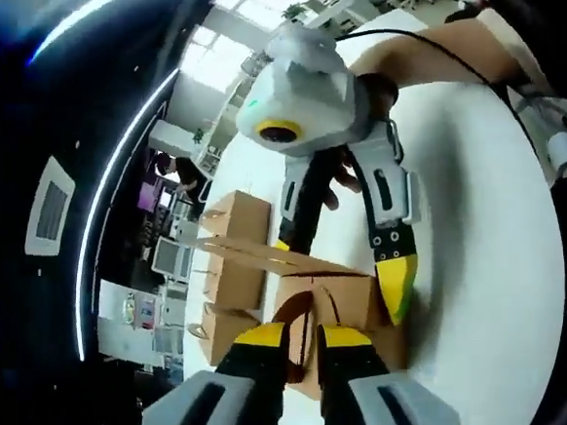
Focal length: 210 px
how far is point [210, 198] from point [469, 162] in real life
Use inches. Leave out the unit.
41.5

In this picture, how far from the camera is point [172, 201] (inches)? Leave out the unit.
119.1

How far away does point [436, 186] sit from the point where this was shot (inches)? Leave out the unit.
6.2

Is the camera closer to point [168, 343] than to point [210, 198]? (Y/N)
N

